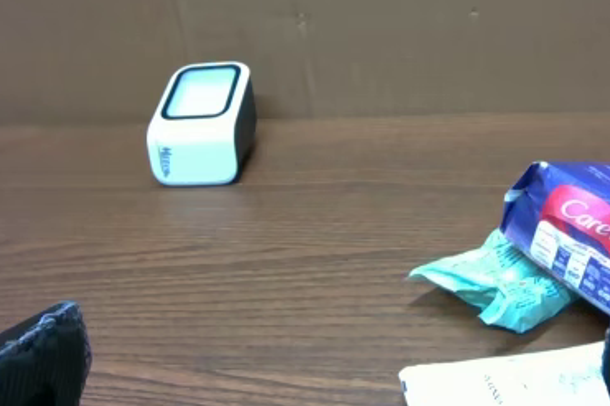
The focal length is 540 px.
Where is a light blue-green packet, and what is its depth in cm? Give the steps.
Location: (488, 276)
Edge pixels: (478, 308), (515, 246)
Apparent size = sqrt((515 - 478)^2 + (308 - 246)^2) = 72 px
Actual size: about 4.8 cm
Depth = focal length * actual size / apparent size = 540 * 4.8 / 72 = 36.0 cm
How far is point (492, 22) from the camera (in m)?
0.58
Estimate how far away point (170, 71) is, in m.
0.68
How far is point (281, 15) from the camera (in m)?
0.62
